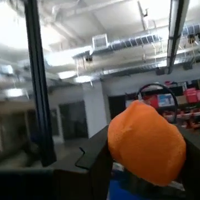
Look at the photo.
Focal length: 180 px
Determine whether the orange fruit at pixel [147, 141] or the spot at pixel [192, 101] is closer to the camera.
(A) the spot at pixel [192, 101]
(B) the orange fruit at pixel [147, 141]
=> B
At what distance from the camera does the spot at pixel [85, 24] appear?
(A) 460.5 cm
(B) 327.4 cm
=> B
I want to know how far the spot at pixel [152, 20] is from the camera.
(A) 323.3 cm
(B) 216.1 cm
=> A
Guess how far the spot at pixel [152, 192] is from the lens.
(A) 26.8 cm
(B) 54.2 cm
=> A
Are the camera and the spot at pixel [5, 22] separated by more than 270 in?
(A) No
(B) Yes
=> A
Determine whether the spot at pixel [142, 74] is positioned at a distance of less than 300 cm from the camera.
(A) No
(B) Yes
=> A
